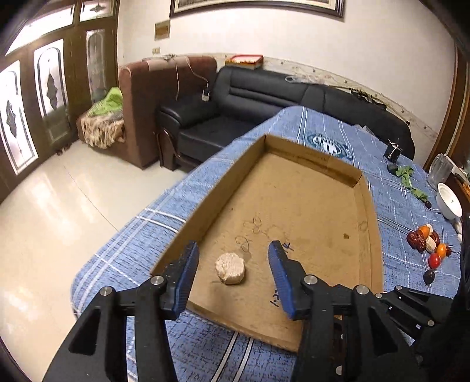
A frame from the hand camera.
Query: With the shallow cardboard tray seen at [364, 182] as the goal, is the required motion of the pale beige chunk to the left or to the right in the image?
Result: right
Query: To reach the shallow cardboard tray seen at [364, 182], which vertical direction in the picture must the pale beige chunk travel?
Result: up
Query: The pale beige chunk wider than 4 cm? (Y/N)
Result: N.
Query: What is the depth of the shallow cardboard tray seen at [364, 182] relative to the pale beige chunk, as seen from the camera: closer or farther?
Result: farther
